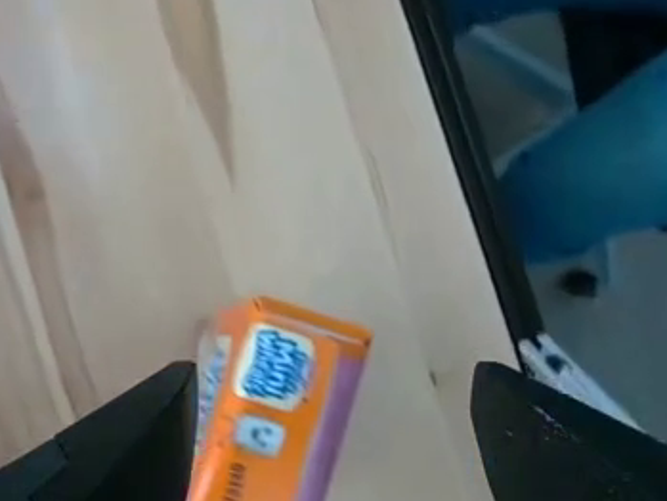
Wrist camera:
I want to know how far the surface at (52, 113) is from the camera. Estimated at 0.293 m.
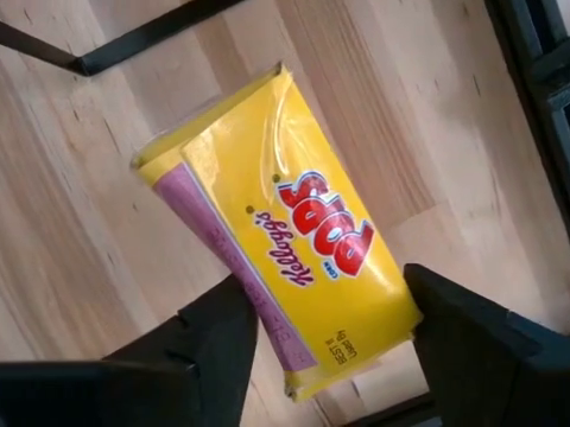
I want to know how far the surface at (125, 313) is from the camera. Estimated at 0.225 m.
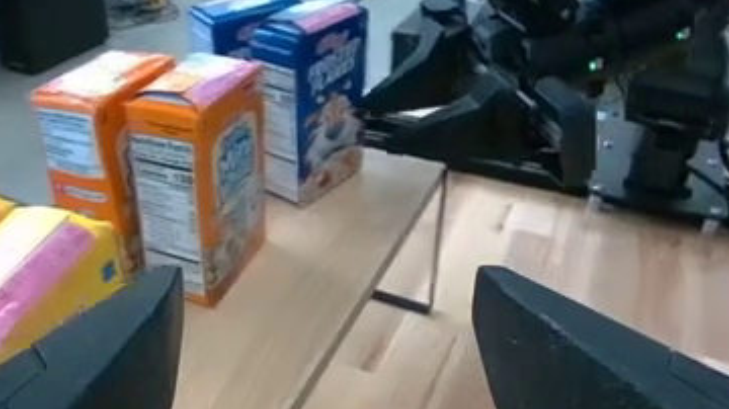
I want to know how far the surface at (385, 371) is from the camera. Estimated at 0.526 m.
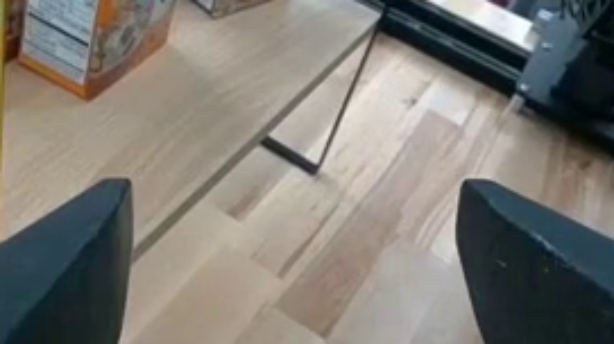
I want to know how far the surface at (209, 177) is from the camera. Estimated at 0.328 m.
